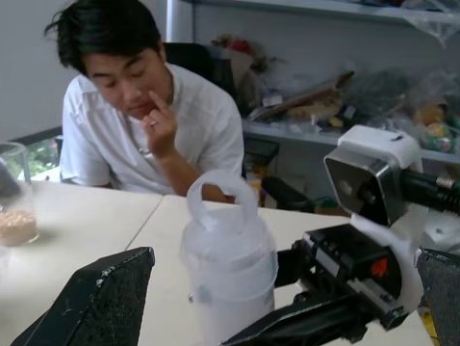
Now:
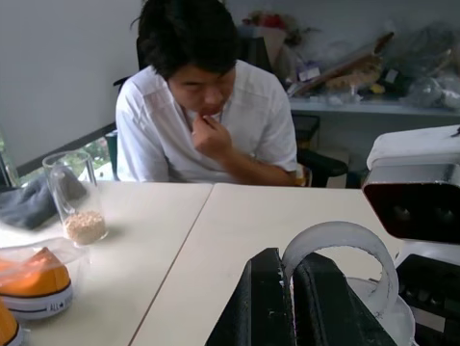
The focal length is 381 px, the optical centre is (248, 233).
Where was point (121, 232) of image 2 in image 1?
[54, 236]
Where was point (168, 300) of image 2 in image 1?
hidden
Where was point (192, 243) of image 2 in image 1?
hidden
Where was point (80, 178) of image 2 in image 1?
[11, 173]
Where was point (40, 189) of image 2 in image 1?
out of view
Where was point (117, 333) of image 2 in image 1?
out of view
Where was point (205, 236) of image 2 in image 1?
hidden
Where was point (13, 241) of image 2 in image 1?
out of view
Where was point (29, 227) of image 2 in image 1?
out of view
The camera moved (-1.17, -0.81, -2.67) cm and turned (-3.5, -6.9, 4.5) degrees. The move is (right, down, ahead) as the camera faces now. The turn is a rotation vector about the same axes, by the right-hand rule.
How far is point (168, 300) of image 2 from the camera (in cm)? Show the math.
Same point in image 1: hidden, so can't triangulate
Depth ≈ 44.5 cm
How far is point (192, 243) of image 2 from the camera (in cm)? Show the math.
Same point in image 1: hidden, so can't triangulate
Depth ≈ 55.0 cm
